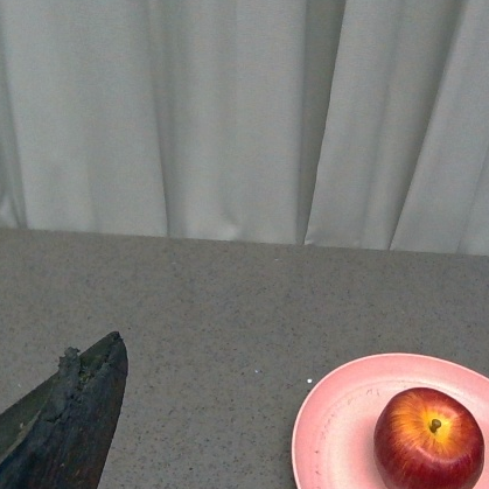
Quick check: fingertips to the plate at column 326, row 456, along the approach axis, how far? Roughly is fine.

0.18 metres from the fingertips.

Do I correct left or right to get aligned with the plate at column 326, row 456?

Going by the photo, right.

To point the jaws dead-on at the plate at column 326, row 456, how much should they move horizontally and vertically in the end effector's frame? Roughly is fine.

Go 0.03 metres to the right and 0.27 metres down.

